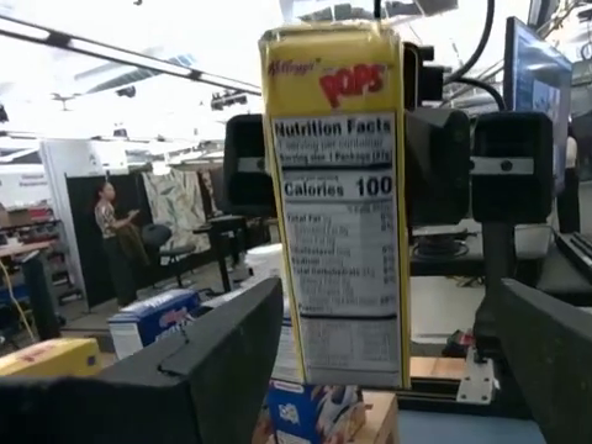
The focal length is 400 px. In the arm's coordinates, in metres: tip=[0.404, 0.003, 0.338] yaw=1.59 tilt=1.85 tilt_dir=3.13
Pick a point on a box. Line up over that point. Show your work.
Box: pixel (339, 222)
Going straight down, the gripper lands at: (390, 295)
Error right in the picture ~ -0.013 m
Error up in the picture ~ 0.013 m
Picture right, in the arm's axes = (cos(yaw), sin(yaw)) = (cos(1.59), sin(1.59)) = (-0.019, 1.000)
Picture up, in the arm's axes = (-sin(yaw), cos(yaw)) = (-1.000, -0.019)
Move = error right * picture right + error up * picture up = -0.013 * (-0.019, 1.000) + 0.013 * (-1.000, -0.019) = (-0.013, -0.013) m
Target = tip + move = (0.404, 0.003) + (-0.013, -0.013) = (0.391, -0.010) m
Distance to move = sqrt((-0.013)**2 + (-0.013)**2) = 0.018 m
Already lined up (within 0.02 m)? 0.018 < 0.02, so yes
